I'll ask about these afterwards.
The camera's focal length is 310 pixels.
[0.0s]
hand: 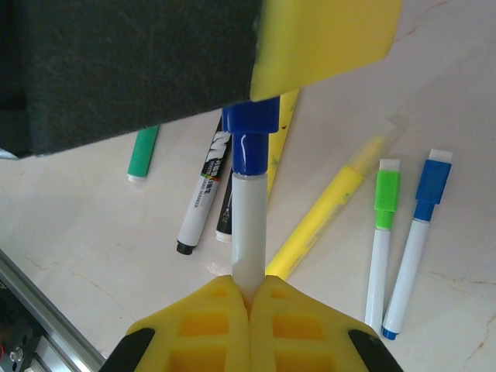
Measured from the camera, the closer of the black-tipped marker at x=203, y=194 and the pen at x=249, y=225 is the pen.
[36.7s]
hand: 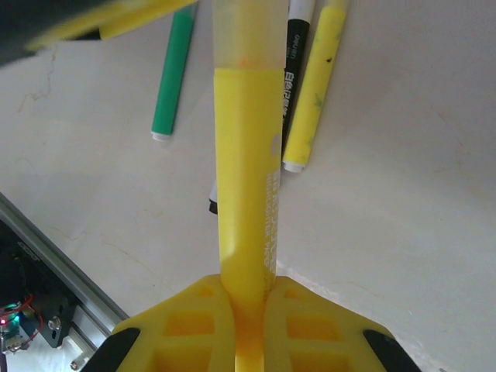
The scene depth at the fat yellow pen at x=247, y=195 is 7cm.
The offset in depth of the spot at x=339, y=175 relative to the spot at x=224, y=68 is 12cm.
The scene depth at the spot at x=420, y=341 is 17cm.
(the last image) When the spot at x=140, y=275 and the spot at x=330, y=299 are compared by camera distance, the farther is the spot at x=140, y=275.
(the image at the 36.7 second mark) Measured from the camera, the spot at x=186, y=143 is 24cm away.
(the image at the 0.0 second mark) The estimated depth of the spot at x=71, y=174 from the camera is 32cm.
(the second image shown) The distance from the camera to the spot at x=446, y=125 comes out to 16cm.
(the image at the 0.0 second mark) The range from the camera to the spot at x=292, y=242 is 20cm.
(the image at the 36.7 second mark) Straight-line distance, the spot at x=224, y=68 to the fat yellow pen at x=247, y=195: 3cm.
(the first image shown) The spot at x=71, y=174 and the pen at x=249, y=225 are 30cm apart.
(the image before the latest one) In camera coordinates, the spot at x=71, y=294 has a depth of 31cm.
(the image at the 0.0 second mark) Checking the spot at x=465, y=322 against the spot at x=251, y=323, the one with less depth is the spot at x=251, y=323.
